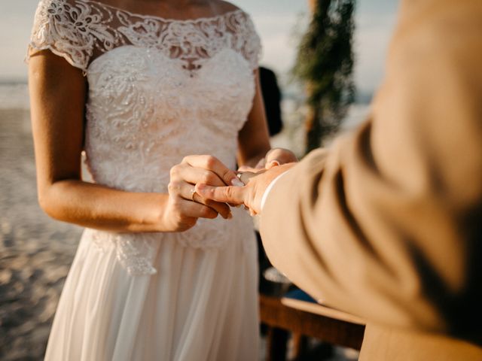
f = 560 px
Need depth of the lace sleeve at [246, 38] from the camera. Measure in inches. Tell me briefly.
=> Maybe 39.3 inches.
